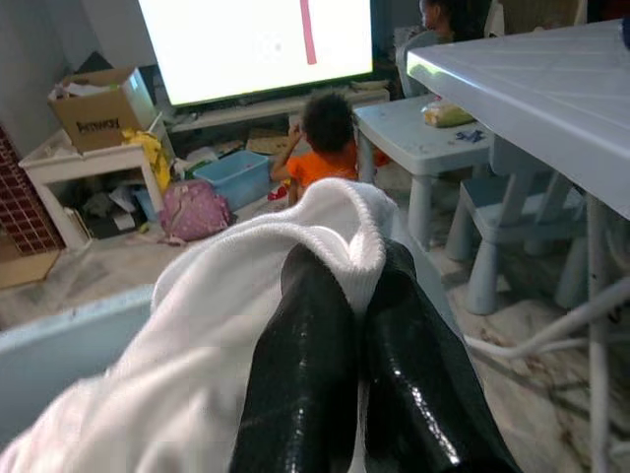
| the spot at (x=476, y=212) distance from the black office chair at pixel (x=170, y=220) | Can't see any black office chair. |
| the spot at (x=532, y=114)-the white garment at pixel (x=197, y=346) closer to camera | The white garment at pixel (x=197, y=346). |
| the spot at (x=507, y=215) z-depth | 95 centimeters. |
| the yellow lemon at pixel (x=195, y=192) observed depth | Not in the image. |
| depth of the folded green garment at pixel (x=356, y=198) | Can't see any folded green garment. |
